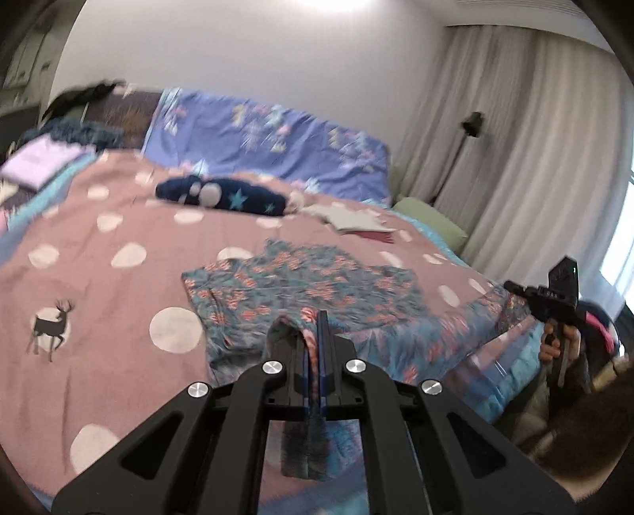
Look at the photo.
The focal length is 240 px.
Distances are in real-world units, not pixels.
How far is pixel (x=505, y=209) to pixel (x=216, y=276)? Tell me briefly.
Somewhere around 142.4 cm.
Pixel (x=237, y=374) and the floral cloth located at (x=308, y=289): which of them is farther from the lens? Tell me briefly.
The floral cloth located at (x=308, y=289) is further away.
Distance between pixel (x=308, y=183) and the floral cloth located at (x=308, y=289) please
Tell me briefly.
Somewhere around 96.8 cm.
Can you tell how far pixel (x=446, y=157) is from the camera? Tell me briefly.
About 134.2 cm from the camera.
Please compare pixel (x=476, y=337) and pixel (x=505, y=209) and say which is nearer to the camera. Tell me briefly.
Going with pixel (x=476, y=337).
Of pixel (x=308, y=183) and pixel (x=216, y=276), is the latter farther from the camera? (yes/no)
No.
